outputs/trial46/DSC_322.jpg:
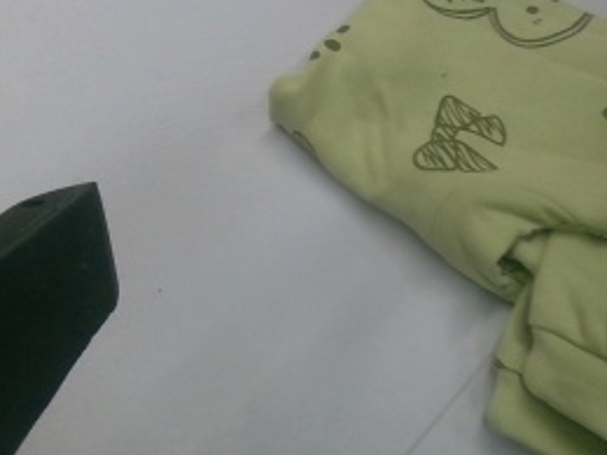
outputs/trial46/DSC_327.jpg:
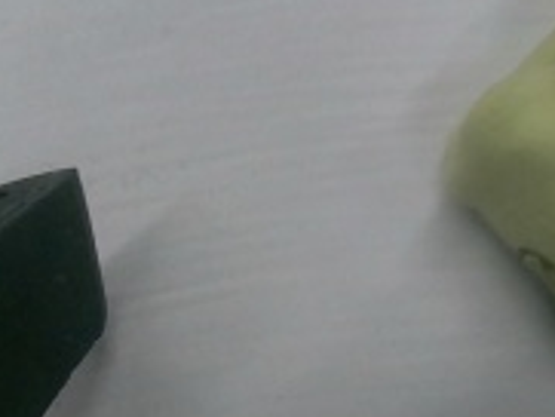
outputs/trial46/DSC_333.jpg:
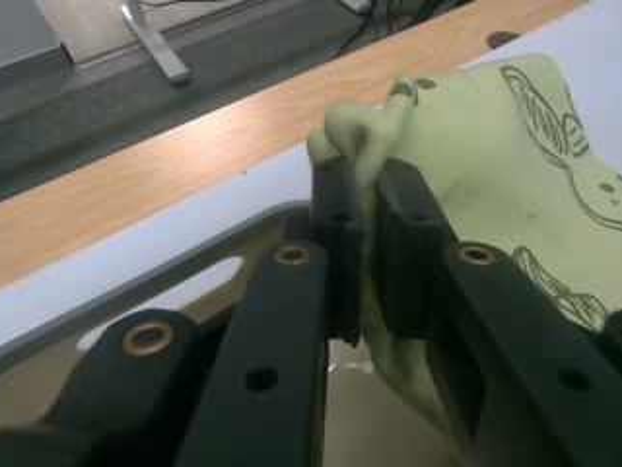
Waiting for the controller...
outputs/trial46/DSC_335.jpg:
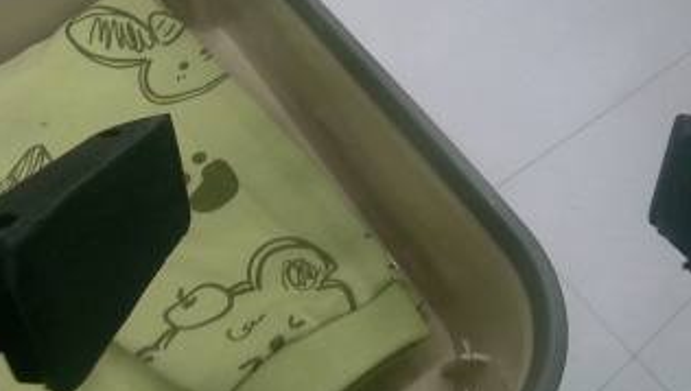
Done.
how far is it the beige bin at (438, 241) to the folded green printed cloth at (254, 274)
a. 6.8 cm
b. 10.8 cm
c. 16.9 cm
a.
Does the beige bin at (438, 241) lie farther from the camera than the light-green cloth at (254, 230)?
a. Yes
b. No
b.
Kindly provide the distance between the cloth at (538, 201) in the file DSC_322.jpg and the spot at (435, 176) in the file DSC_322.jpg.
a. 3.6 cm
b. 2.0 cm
a.
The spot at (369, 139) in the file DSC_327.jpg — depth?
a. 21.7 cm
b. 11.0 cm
b.
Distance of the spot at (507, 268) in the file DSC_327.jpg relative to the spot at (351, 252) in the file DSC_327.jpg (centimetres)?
2.4 cm.
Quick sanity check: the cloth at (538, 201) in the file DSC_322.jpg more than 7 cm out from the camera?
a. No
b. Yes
b.
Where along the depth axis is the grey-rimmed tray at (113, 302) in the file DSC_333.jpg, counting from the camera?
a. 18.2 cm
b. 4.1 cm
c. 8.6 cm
a.
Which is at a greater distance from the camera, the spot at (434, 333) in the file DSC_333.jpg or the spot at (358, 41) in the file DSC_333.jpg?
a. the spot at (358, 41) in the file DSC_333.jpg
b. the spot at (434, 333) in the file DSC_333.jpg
a.
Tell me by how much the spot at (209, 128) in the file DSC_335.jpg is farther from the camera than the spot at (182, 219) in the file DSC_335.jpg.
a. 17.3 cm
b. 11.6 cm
b.
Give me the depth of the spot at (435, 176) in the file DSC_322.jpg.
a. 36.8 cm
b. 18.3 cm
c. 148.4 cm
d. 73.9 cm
b.
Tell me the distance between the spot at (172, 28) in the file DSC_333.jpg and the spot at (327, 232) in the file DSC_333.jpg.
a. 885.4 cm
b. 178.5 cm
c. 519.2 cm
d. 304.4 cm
b.
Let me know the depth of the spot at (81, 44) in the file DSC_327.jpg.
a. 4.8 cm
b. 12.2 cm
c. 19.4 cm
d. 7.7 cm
b.
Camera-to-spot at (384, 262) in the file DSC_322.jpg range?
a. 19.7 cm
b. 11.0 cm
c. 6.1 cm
a.
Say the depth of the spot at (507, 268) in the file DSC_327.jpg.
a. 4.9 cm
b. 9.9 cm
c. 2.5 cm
b.
